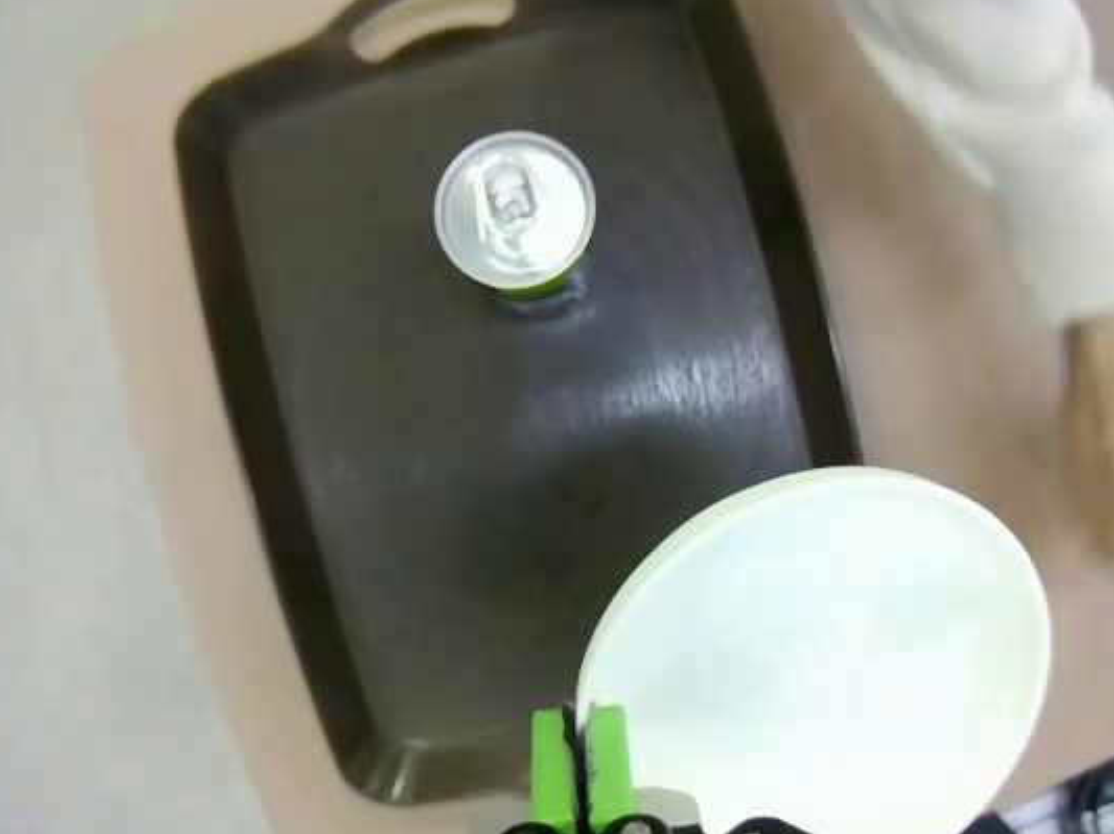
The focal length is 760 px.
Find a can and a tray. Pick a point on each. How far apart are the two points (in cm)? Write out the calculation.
Can: at (515, 214), depth ≈ 23.3 cm
Tray: at (402, 515), depth ≈ 36.2 cm
Offset in the image plane ≈ 12.0 cm
Depth offset = 36.2 - 23.3 = 12.9 cm
Distance = sqrt(offset in the image plane^2 + depth offset^2) = sqrt(12.0^2 + 12.9^2) = 17.6 cm
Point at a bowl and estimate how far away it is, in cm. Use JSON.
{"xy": [818, 649], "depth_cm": 15.0}
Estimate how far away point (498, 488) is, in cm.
35.8
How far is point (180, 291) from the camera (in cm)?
36.4
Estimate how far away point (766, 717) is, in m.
0.154
